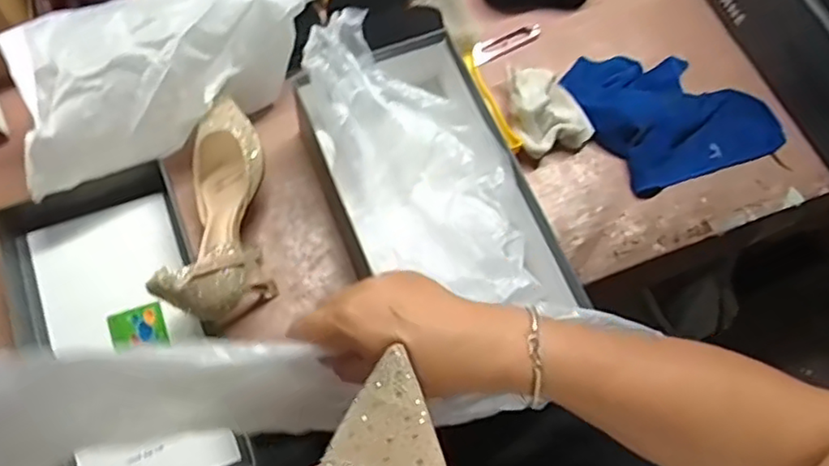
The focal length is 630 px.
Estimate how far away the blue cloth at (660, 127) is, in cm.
67.0
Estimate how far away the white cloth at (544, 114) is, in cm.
66.1
